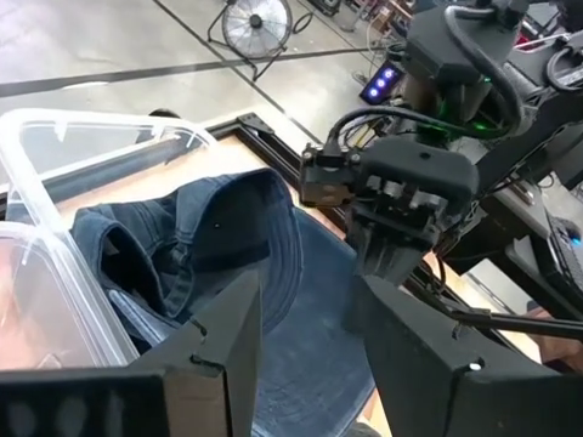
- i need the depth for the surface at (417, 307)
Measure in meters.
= 0.084
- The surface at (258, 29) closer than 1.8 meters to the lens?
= No.
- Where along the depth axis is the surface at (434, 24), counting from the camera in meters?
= 0.259
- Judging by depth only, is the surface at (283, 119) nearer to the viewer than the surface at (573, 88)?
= No.
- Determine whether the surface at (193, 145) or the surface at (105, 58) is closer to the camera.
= surface at (193, 145)
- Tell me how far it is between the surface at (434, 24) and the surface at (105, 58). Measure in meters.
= 2.422
